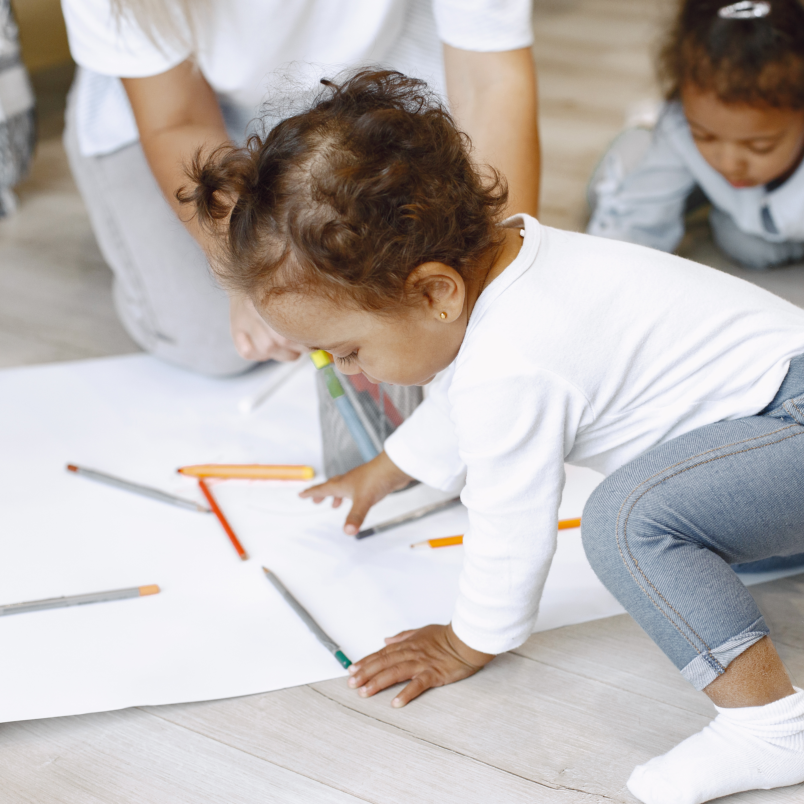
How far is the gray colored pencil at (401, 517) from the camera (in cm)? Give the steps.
Edges: (355, 536), (460, 498)
Physical span across the line of sight ≈ 10.3 cm
Span in pixels = √((460 − 355)² + (536 − 498)²) = 112 px
Focal length ≈ 1020 px
Distance from the camera = focal length × physical span ÷ span in pixels = 1020 × 10.3 ÷ 112 = 93.8 cm
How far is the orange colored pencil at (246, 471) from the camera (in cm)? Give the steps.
Edges: (177, 470), (314, 472)
Physical span across the line of sight ≈ 13.3 cm
Span in pixels = √((314 − 177)² + (472 − 470)²) = 137 px
Distance from the camera = focal length × physical span ÷ span in pixels = 1020 × 13.3 ÷ 137 = 99.0 cm
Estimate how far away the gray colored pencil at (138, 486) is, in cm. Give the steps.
Edges: (66, 465), (209, 511)
Physical span across the line of sight ≈ 14.3 cm
Span in pixels = √((209 − 66)² + (511 − 465)²) = 150 px
Distance from the camera = focal length × physical span ÷ span in pixels = 1020 × 14.3 ÷ 150 = 97.2 cm
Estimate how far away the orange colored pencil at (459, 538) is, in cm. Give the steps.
Edges: (411, 546), (580, 521)
Physical span across the line of sight ≈ 15.2 cm
Span in pixels = √((580 − 411)² + (546 − 521)²) = 171 px
Distance from the camera = focal length × physical span ÷ span in pixels = 1020 × 15.2 ÷ 171 = 90.7 cm
